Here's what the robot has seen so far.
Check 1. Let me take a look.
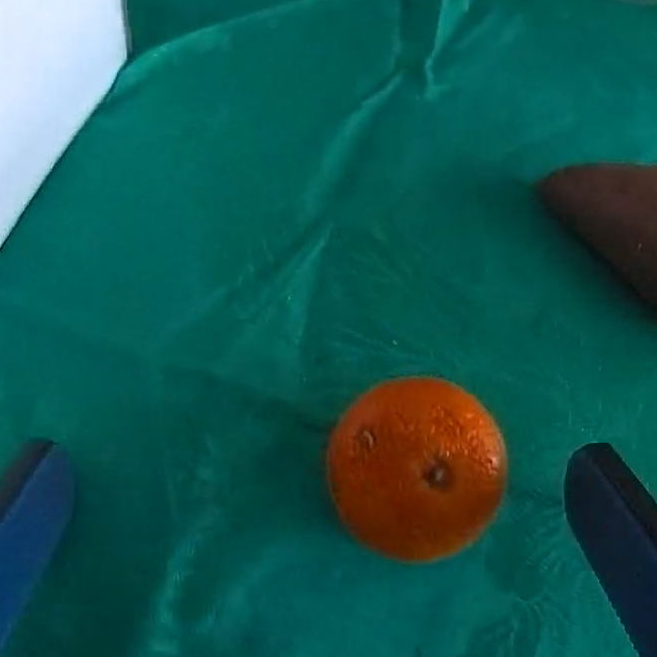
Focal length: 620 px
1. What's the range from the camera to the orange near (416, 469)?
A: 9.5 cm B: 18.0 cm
A
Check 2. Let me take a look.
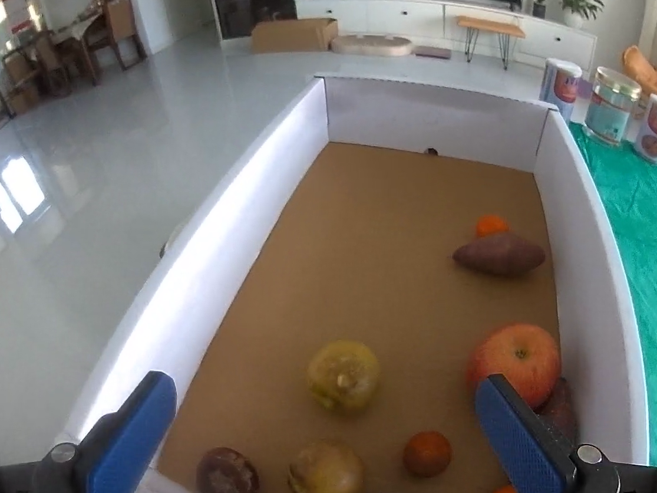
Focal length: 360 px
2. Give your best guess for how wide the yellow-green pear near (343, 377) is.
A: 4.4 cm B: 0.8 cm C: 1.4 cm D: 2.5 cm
A
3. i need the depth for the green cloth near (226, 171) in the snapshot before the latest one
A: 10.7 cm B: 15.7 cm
B
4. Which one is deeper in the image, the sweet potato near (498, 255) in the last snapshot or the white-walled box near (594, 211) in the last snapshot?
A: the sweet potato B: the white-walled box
A
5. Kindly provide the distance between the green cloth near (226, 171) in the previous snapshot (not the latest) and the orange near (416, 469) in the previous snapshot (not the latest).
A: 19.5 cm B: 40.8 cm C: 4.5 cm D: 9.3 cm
D
